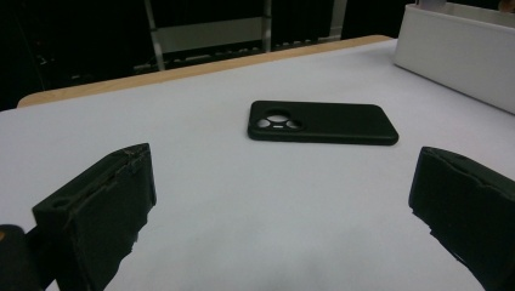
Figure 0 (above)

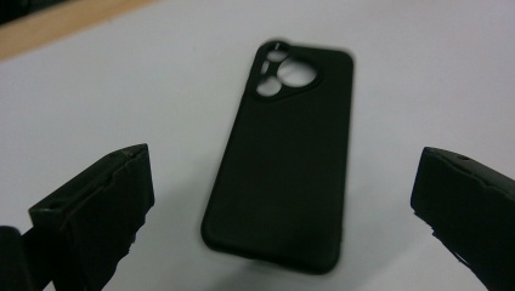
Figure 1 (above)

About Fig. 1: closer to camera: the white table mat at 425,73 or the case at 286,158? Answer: Going with the case.
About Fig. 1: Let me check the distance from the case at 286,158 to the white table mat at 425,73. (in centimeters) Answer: ~13.5 centimetres
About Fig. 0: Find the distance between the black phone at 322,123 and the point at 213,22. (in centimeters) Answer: My estimate is 165.5 centimetres.
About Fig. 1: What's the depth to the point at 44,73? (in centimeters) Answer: Roughly 22.6 centimetres from the viewpoint.
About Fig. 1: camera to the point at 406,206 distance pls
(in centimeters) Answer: It's about 15.5 centimetres away.
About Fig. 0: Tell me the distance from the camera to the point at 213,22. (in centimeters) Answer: Somewhere near 171.2 centimetres.
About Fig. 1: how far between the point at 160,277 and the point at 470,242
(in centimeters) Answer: Just about 14.1 centimetres.
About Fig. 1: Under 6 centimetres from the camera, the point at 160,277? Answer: no
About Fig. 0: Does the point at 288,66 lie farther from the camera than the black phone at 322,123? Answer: yes
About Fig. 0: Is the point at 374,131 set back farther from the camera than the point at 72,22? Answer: no
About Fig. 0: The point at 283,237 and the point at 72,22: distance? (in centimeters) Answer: Close to 185.5 centimetres.
